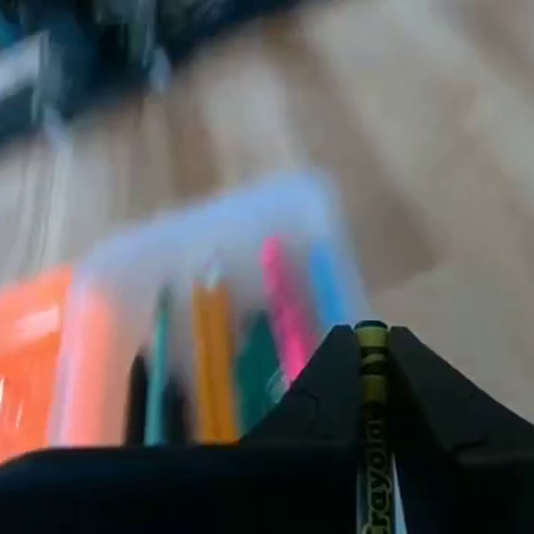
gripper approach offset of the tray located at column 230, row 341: 10.5 centimetres
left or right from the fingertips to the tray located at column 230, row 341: Left
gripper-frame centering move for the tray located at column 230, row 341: 6.1 centimetres to the left, then 5.3 centimetres down
